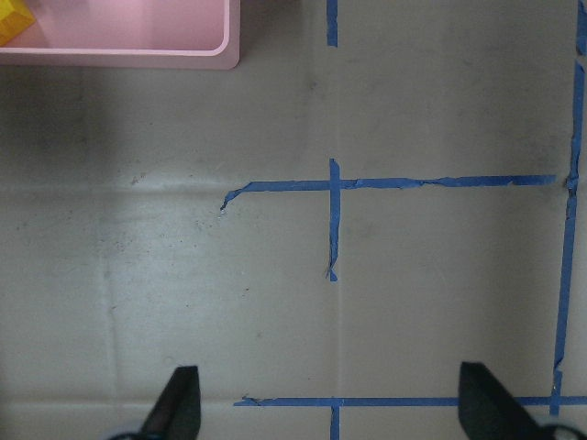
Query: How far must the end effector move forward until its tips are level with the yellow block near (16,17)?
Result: ~0.251 meters.
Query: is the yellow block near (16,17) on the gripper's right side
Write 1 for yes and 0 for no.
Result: 0
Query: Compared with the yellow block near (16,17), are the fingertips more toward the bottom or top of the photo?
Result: Bottom.
